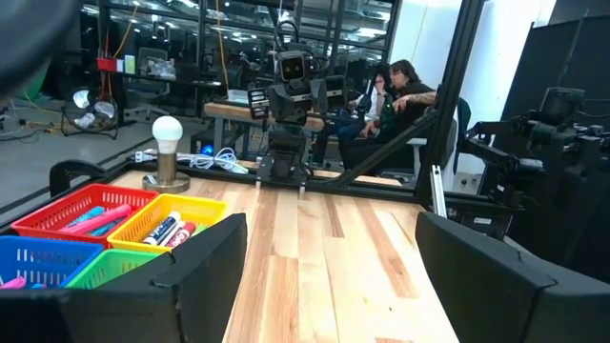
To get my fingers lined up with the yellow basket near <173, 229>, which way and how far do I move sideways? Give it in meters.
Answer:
left 0.217 meters
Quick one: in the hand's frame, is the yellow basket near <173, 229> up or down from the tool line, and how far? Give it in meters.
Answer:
down 0.186 meters
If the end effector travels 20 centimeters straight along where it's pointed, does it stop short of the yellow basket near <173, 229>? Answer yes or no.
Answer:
yes
